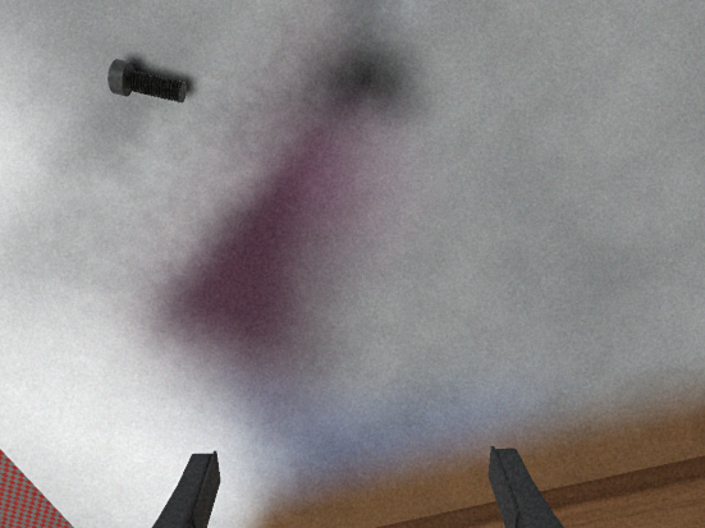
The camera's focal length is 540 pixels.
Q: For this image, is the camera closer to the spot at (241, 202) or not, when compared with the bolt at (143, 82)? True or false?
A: False.
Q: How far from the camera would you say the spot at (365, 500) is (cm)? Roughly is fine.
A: 39 centimeters.
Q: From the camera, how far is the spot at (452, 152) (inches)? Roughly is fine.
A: 11 inches.
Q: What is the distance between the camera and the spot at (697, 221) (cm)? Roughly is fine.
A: 29 centimeters.
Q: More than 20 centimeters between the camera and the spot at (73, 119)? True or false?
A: True.
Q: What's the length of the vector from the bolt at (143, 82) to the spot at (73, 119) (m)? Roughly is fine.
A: 0.05 meters.
